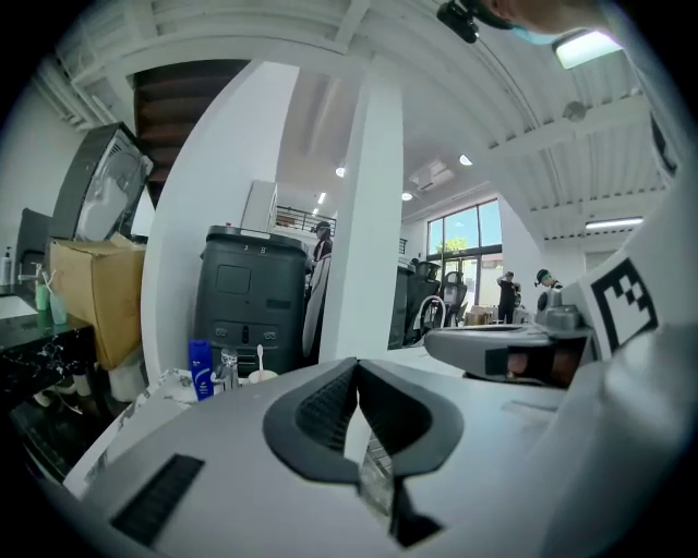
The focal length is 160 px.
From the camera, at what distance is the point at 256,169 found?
1.575 metres

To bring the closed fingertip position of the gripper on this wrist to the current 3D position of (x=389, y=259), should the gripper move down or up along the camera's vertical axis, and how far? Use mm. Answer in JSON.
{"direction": "up", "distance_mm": 122}

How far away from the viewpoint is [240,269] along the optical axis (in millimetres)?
670

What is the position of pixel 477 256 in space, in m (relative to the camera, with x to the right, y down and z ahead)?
(4.526, -0.774, 5.101)

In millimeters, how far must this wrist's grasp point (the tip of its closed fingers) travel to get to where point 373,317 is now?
485

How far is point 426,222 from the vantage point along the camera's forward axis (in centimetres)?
655.1

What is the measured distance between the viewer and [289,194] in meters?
5.329

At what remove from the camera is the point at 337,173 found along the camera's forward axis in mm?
4724

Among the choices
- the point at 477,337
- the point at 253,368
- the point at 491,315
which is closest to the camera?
the point at 477,337

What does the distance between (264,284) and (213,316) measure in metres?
0.285

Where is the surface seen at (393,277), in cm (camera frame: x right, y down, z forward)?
(15.8, -0.2, 61.7)

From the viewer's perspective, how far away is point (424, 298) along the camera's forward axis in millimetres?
1497

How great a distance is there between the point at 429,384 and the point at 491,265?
259.53 inches

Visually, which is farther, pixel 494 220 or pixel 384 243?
pixel 494 220

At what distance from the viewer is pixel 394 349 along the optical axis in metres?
1.074

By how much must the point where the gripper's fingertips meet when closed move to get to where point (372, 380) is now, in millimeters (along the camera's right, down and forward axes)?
(4, 6, -25)

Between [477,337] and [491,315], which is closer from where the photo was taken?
[477,337]

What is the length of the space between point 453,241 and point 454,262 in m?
0.824

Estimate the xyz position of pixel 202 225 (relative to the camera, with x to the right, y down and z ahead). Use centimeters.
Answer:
(-90.0, -32.0, 76.6)

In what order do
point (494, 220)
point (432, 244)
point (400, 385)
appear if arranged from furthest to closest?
point (432, 244) → point (494, 220) → point (400, 385)

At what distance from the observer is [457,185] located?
15.397ft

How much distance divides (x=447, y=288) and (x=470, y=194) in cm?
528.0

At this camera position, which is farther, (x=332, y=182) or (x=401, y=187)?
(x=332, y=182)

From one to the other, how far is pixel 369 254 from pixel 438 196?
6.491 metres

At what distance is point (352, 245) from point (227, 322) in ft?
2.155

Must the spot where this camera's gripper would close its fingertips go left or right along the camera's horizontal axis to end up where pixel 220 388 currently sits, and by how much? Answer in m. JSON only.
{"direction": "left", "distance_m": 0.352}

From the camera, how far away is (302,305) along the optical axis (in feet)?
2.826
